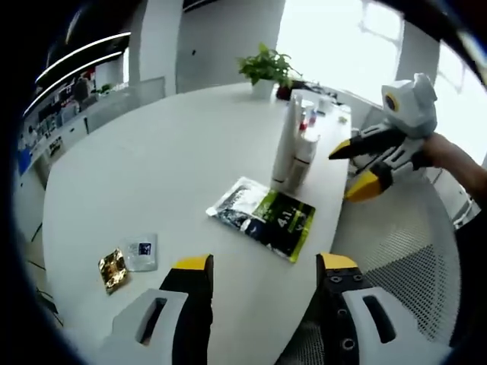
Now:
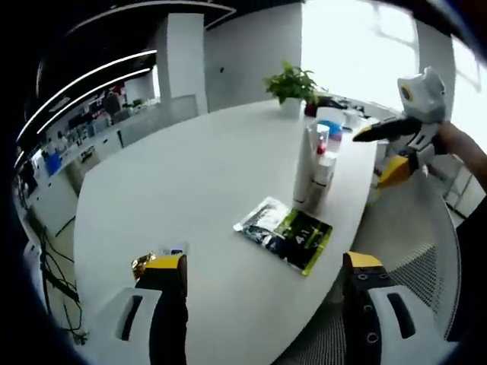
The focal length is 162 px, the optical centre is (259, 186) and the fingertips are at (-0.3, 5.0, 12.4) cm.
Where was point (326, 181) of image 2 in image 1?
[310, 158]
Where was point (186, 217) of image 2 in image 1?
[153, 205]
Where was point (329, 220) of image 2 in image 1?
[311, 201]
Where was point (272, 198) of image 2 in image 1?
[247, 179]
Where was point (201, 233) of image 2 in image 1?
[171, 221]
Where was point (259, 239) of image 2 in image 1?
[236, 224]
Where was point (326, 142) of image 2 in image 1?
[308, 118]
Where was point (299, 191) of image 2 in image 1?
[279, 170]
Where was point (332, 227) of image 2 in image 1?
[314, 208]
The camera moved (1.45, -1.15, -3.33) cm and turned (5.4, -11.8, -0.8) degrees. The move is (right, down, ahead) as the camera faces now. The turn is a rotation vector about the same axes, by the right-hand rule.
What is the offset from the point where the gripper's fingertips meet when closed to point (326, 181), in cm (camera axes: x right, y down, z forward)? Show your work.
Match in image 1: (310, 158)
Lens distortion: too large to triangulate
Depth ~ 26.8 cm
Right of the camera ~ 11.9 cm
Down from the camera ~ -1.0 cm
From the fingertips = (right, down, depth) - fingertips = (11.9, -1.0, 26.8) - (-0.3, 5.0, 12.4) = (12.2, -6.0, 14.4) cm
If I closed now, would that point be between the fingertips? no
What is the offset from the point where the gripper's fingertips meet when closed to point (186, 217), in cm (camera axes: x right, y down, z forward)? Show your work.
Match in image 1: (153, 205)
Lens distortion: too large to triangulate
Depth ~ 32.1 cm
Right of the camera ~ -16.0 cm
Down from the camera ~ 6.8 cm
From the fingertips = (right, down, depth) - fingertips = (-16.0, 6.8, 32.1) - (-0.3, 5.0, 12.4) = (-15.7, 1.8, 19.7) cm
If I closed now, would that point be between the fingertips? no
